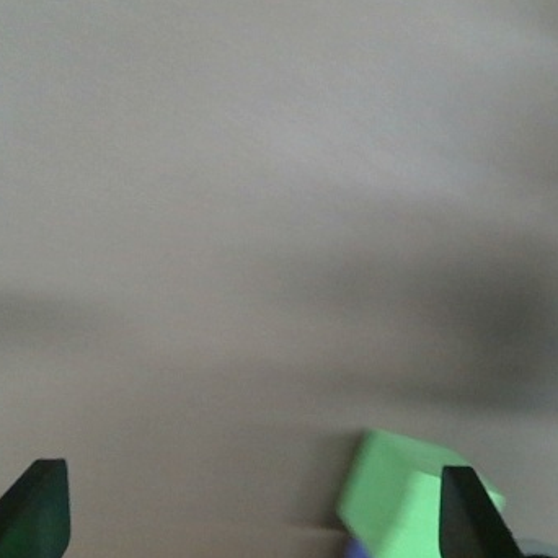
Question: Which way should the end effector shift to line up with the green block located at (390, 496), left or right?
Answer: Right

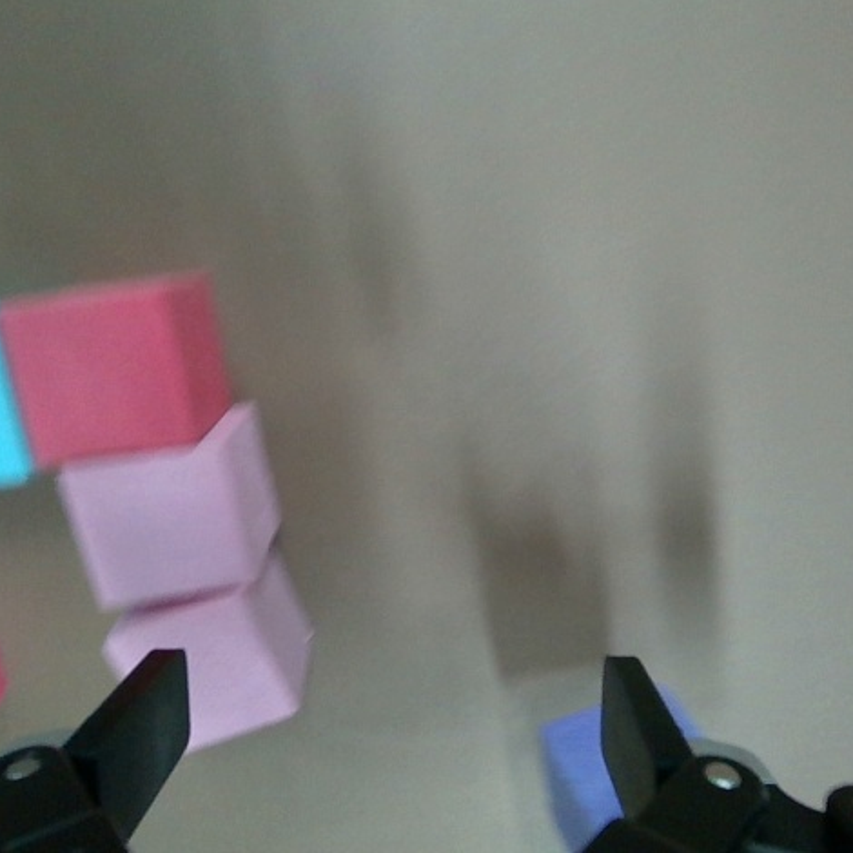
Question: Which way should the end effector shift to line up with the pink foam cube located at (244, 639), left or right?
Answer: Left

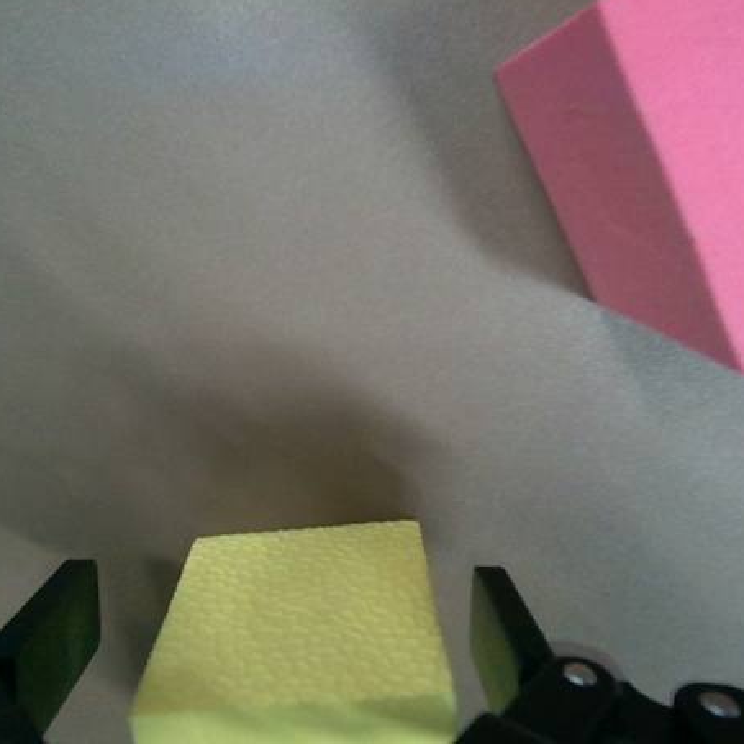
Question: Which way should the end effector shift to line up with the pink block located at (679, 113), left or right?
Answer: Right

